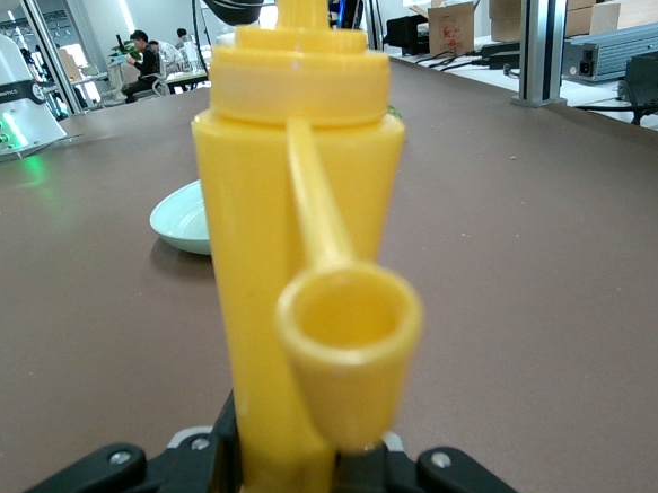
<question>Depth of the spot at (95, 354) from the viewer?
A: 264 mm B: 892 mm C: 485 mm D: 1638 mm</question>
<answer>A: 264 mm</answer>
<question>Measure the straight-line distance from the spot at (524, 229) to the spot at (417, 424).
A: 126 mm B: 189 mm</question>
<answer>B: 189 mm</answer>
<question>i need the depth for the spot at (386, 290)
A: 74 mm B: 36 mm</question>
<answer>A: 74 mm</answer>
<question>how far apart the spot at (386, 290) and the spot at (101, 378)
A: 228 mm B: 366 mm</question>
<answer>A: 228 mm</answer>
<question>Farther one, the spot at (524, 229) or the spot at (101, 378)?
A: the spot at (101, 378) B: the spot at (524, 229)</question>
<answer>B: the spot at (524, 229)</answer>
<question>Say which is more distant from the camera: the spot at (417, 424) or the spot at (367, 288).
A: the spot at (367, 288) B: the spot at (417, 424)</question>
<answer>B: the spot at (417, 424)</answer>
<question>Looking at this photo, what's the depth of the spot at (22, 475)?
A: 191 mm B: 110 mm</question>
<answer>A: 191 mm</answer>
